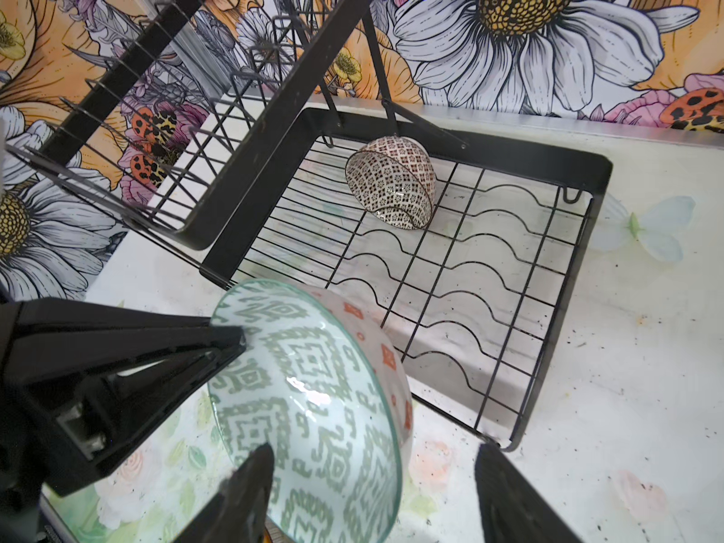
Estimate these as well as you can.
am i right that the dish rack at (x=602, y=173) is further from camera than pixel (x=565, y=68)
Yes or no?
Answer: No
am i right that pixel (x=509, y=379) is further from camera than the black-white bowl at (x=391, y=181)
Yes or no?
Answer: No
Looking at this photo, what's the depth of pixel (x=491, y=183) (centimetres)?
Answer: Roughly 38 cm
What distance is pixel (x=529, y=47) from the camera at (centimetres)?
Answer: Roughly 38 cm
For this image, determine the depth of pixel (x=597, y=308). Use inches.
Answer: Roughly 12 in
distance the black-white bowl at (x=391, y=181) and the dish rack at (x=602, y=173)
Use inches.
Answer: Roughly 8 in
